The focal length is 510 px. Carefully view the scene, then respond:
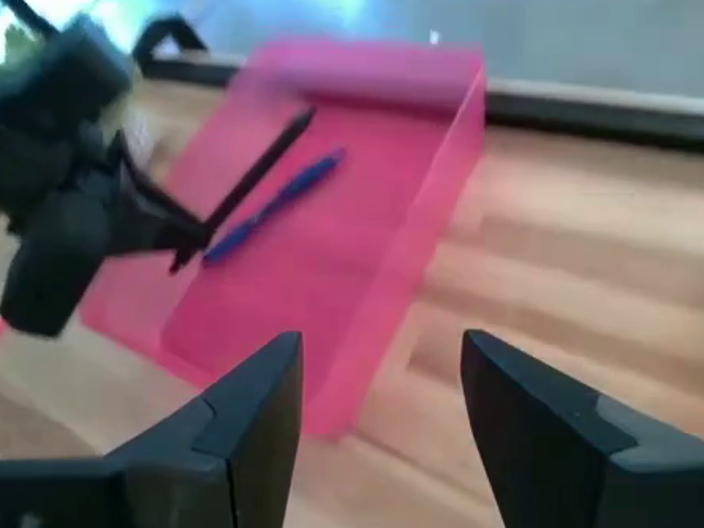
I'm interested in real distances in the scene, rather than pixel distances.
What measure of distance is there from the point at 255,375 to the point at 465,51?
30.0cm

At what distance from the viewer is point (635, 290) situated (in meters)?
0.284

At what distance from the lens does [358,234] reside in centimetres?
36.1

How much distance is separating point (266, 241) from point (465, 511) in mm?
225

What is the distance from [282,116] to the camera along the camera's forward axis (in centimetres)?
43.4

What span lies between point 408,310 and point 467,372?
21.9cm

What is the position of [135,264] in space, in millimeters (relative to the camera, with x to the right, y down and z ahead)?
(-151, 0, 353)

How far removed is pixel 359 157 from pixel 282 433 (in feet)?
1.087

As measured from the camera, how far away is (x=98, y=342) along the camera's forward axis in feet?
1.278

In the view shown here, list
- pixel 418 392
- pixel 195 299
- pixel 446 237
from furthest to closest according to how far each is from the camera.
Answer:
pixel 195 299 > pixel 446 237 > pixel 418 392

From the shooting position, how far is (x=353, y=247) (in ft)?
1.174

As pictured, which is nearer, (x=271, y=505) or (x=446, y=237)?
(x=271, y=505)

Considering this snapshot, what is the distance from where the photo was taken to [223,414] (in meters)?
0.069

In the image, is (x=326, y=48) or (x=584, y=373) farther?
(x=326, y=48)

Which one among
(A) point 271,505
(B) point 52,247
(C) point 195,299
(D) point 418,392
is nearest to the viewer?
(A) point 271,505

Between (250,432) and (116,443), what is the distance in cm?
32.7

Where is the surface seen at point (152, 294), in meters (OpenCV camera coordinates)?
(-0.148, 0.023, 0.376)

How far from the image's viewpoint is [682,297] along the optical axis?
10.81 inches

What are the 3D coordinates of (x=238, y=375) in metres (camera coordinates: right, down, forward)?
(-0.018, 0.018, 0.083)

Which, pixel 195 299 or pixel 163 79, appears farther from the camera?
pixel 163 79

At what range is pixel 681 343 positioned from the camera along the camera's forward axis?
26.4 centimetres

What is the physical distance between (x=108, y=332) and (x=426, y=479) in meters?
0.212

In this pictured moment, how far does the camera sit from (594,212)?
0.314 meters
